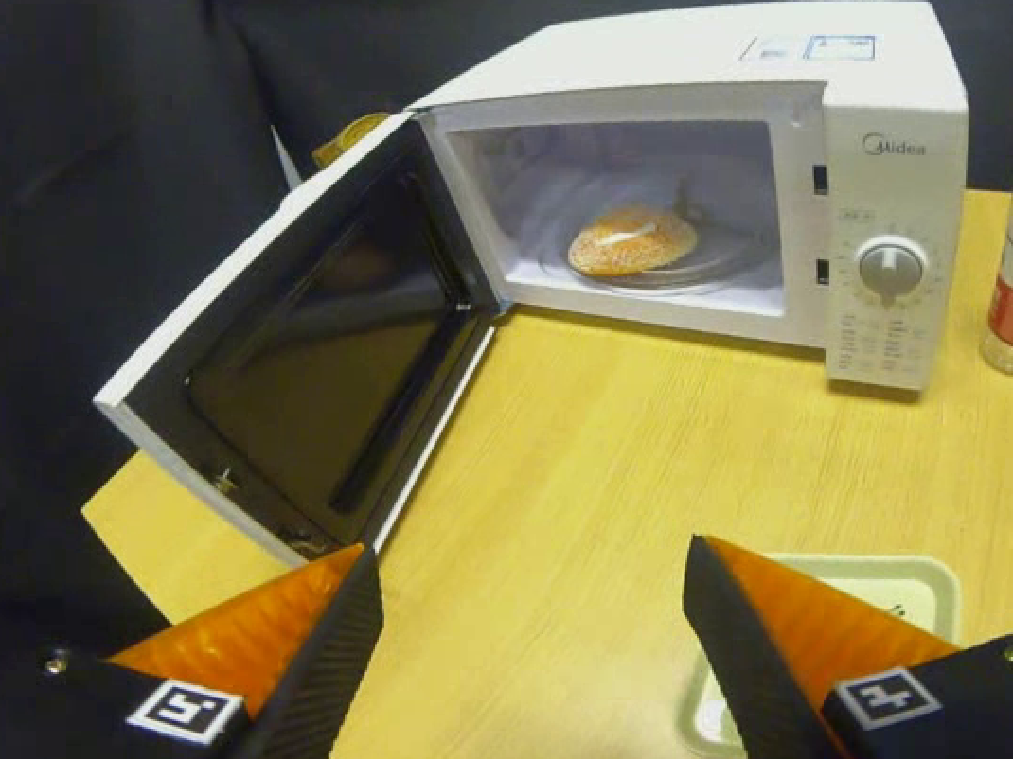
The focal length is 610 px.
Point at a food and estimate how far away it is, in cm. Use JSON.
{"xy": [635, 237], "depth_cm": 50.3}
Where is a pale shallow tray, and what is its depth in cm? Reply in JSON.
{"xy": [904, 582], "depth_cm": 27.2}
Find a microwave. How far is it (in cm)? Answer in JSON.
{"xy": [684, 171], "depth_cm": 65.5}
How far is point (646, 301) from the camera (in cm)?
50.5
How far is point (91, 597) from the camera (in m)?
0.845
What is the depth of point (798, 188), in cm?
35.8
